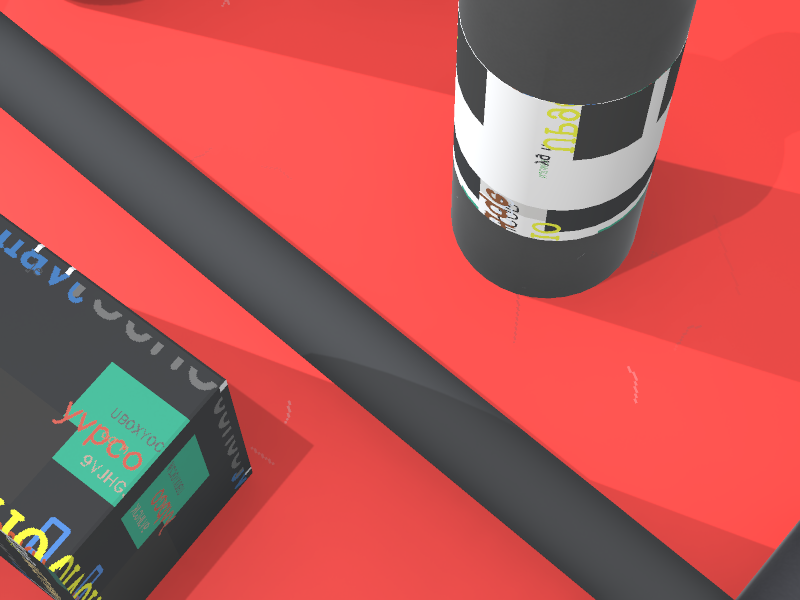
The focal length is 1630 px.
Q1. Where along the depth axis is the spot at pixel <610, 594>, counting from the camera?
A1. 17.8 inches

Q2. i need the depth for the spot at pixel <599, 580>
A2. 17.9 inches

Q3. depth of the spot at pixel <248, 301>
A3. 19.4 inches

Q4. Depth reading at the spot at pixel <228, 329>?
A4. 20.1 inches

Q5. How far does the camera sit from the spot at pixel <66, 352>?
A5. 16.7 inches

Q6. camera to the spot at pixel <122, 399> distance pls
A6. 16.5 inches

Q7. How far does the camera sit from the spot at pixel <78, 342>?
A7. 16.8 inches

